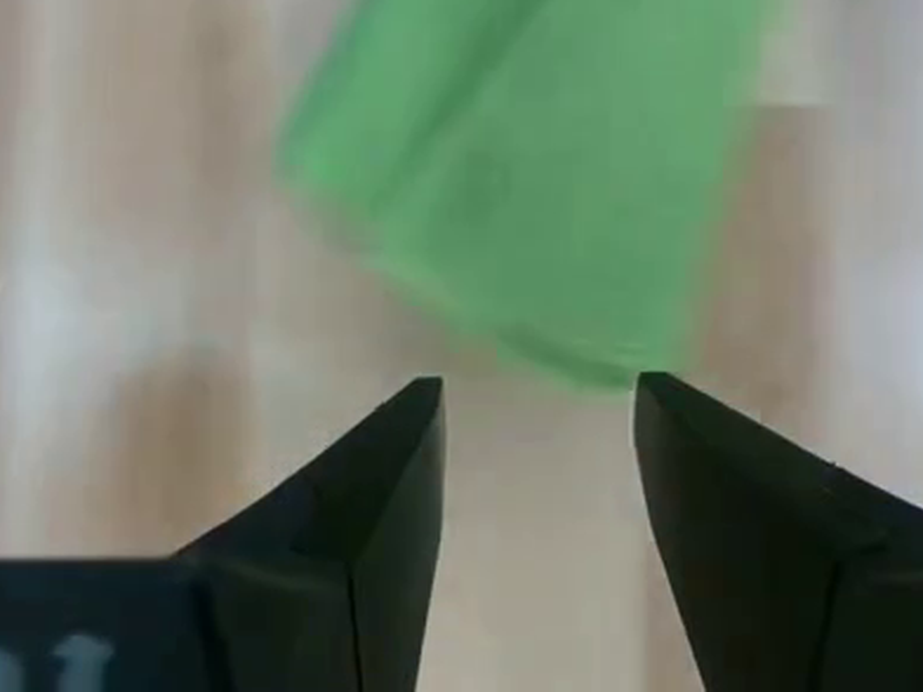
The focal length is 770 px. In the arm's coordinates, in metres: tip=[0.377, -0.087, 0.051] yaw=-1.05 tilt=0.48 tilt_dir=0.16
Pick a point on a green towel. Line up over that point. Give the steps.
Green towel: pixel (528, 104)
Spot straight below the gripper: (468, 390)
Error right in the picture ≈ 0.013 m
Error up in the picture ≈ 0.063 m
Picture right, in the arm's axes = (cos(yaw), sin(yaw)) = (cos(-1.05), sin(-1.05)) = (0.498, -0.867)
Picture up, in the arm's axes = (-sin(yaw), cos(yaw)) = (0.867, 0.498)
Move = error right × picture right + error up × picture up = 0.013 × (0.498, -0.867) + 0.063 × (0.867, 0.498) = (0.061, 0.020) m
Goal = tip + move = (0.377, -0.087) + (0.061, 0.020) = (0.438, -0.067) m
Length of the move = √(0.061² + 0.020²) = 0.064 m
Lined up to begin with (within 0.02 m)? 0.064 ≥ 0.02, so no
